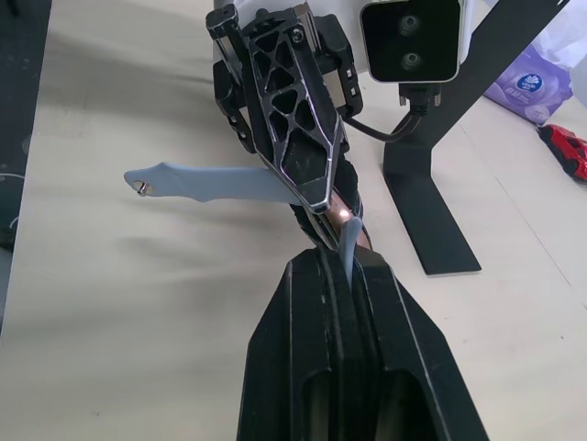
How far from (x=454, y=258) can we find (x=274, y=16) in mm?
222

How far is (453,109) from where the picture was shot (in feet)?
0.861

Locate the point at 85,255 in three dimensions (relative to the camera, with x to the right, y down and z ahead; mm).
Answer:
(-100, 18, 171)

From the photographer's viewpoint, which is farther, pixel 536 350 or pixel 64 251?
pixel 536 350

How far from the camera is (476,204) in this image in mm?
328

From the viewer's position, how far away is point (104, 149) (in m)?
0.210

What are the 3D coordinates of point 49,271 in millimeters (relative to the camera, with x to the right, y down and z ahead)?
(-110, 24, 161)

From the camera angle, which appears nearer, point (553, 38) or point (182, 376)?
point (182, 376)

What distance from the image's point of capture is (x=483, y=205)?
332 mm

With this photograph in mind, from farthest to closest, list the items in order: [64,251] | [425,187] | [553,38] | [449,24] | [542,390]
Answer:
[553,38], [425,187], [542,390], [64,251], [449,24]

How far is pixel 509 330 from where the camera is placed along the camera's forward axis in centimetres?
25.2

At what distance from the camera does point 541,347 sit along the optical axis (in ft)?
0.834

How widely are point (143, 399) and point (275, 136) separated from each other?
0.122 metres

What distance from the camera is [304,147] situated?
0.337 ft

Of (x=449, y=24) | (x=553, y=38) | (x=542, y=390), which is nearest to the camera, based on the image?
(x=449, y=24)

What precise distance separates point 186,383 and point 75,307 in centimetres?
5.9

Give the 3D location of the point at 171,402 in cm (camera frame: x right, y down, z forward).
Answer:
(-5.1, 7.8, 15.1)

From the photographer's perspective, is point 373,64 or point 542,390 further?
point 542,390

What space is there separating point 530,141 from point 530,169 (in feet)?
0.228

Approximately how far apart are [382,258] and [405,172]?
24.7 centimetres

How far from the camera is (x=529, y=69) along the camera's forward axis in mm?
440

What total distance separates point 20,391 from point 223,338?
0.080 m

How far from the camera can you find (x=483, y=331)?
243 mm
